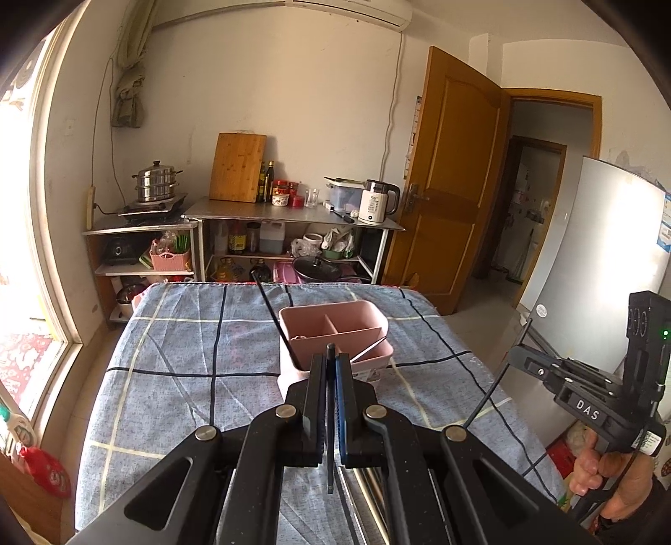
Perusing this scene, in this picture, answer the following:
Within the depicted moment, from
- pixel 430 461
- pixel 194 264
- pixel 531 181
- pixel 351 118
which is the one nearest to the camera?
pixel 430 461

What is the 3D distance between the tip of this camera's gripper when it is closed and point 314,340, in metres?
0.213

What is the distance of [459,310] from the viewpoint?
7.207 feet

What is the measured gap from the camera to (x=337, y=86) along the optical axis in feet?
4.191

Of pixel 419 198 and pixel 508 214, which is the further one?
pixel 508 214

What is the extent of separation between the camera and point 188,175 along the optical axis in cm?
134.1

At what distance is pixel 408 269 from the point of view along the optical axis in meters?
1.715

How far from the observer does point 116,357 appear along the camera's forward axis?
0.348 m

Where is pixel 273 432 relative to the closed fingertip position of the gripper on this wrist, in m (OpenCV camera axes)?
(-0.018, 0.007, -0.062)

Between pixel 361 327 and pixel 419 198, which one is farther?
pixel 419 198

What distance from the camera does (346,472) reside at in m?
0.284

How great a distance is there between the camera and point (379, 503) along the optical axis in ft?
0.800

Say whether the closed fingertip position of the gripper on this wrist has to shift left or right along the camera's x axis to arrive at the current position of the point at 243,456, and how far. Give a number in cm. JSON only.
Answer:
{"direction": "left", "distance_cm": 2.4}

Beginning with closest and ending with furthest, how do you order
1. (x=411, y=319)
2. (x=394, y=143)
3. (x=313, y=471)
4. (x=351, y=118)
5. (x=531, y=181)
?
(x=313, y=471) < (x=411, y=319) < (x=351, y=118) < (x=394, y=143) < (x=531, y=181)

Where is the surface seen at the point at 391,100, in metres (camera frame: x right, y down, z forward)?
(0.413, -1.343, 1.387)

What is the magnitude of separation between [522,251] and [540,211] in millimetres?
720

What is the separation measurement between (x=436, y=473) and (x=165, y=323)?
560 mm

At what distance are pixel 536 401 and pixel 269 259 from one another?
74.53 inches

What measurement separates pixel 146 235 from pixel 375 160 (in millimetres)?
1540

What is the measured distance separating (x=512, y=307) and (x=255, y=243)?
280.6 centimetres

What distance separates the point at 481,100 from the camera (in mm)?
1140

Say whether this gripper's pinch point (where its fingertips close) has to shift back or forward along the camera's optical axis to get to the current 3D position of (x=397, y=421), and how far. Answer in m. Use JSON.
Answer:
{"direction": "back", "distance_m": 0.057}

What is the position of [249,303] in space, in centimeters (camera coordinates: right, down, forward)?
(-19.3, 2.3, 58.1)

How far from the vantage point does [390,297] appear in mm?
711

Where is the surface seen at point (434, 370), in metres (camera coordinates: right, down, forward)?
(0.208, 0.156, 0.480)

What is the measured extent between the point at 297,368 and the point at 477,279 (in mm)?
3330

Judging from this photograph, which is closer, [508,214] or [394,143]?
[394,143]
